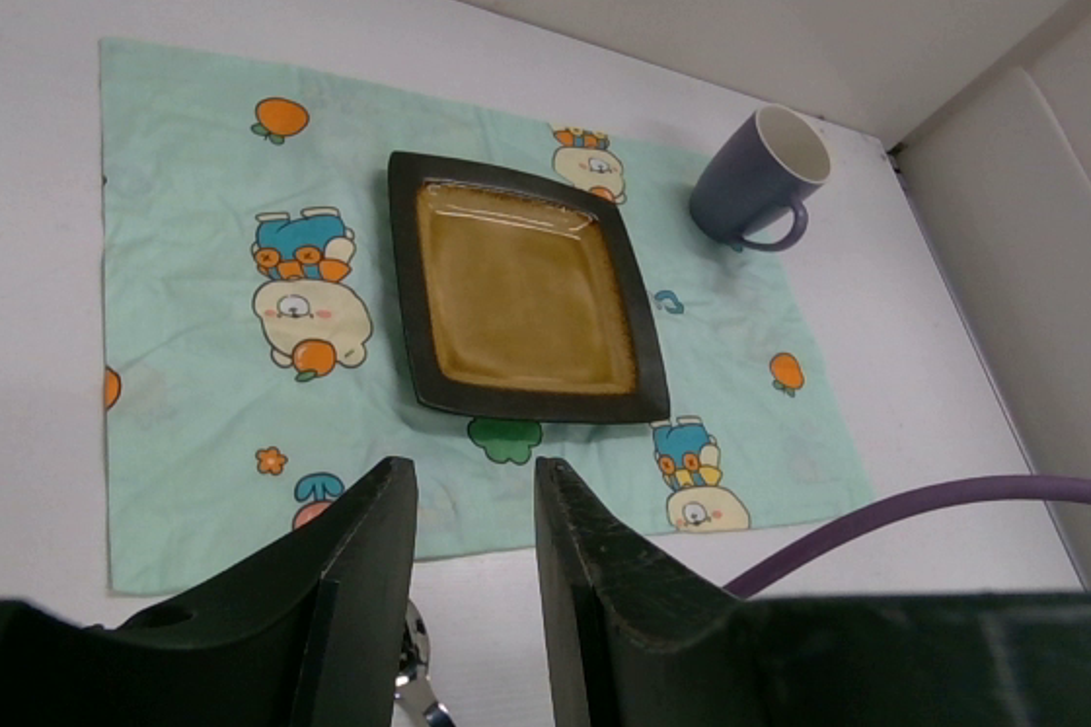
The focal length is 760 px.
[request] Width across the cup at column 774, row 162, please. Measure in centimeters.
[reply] 7.9 centimeters.
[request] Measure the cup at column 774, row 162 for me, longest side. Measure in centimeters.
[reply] 11.6 centimeters.
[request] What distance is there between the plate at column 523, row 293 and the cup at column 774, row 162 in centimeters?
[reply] 23.2 centimeters.
